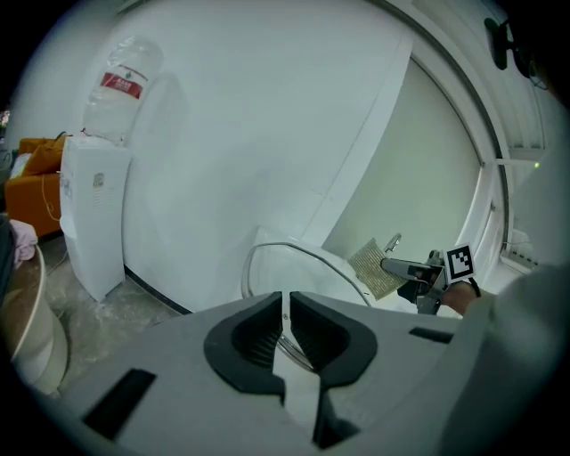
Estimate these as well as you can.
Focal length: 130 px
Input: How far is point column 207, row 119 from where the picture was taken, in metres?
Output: About 0.401 m.
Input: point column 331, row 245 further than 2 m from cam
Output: no
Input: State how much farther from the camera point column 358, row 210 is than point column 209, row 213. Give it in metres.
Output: The gap is 0.170 m.
